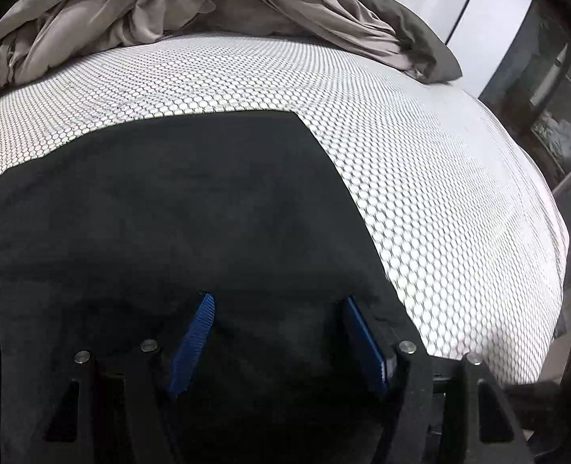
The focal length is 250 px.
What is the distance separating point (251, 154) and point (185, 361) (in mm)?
142

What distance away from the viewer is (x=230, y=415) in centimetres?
8.6

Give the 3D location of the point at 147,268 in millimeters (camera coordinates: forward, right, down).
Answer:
(113, -72, 19)

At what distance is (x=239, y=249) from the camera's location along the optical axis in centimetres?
13.3

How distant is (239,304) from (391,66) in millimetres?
719

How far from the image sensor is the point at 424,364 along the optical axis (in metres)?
0.064

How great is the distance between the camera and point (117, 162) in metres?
0.142

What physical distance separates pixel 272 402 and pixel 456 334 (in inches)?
4.94

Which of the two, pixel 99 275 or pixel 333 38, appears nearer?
pixel 99 275

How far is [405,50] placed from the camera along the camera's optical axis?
0.510 m

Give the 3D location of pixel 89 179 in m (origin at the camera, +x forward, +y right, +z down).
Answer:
(0.130, -0.138, -0.038)

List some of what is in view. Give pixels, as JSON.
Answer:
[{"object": "crumpled grey-beige duvet", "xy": [98, 26]}]

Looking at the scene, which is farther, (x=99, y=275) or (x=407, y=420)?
(x=99, y=275)

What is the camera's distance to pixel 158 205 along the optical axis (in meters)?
0.134

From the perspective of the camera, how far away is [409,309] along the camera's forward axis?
13.0cm

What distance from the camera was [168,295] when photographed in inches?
4.26

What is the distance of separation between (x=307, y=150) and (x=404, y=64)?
645 mm

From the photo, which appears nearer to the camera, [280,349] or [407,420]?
[407,420]
